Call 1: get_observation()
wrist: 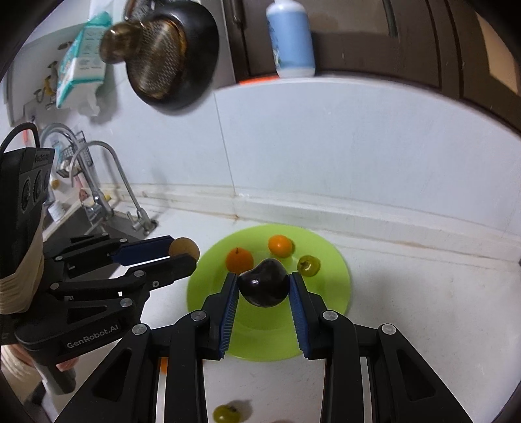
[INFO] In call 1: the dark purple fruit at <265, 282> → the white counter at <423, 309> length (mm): 248
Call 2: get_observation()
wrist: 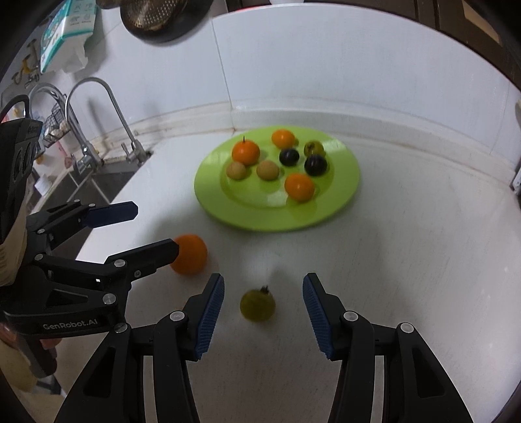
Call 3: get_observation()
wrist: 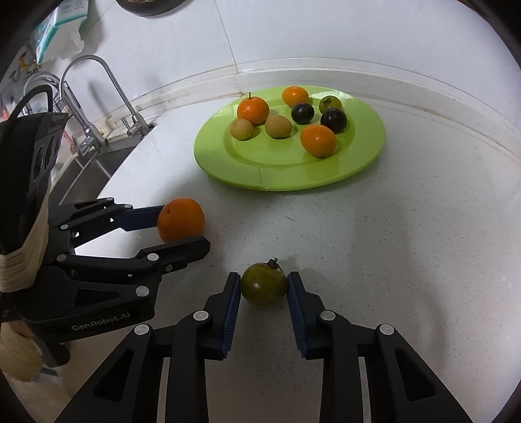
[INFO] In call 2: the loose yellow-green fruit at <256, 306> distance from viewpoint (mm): 143
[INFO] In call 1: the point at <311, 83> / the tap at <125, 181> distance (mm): 396
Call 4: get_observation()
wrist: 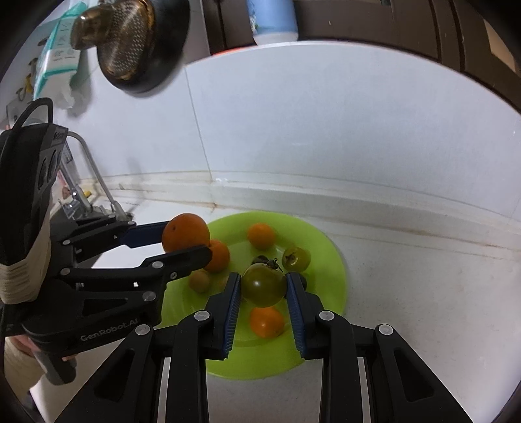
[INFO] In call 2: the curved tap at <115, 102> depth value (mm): 271
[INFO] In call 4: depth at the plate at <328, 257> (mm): 217
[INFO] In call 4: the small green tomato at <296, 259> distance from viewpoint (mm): 210
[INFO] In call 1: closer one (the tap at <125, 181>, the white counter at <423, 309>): white counter
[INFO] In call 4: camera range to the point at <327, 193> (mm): 267
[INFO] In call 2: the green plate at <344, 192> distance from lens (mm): 208
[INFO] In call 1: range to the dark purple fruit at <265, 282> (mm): 103
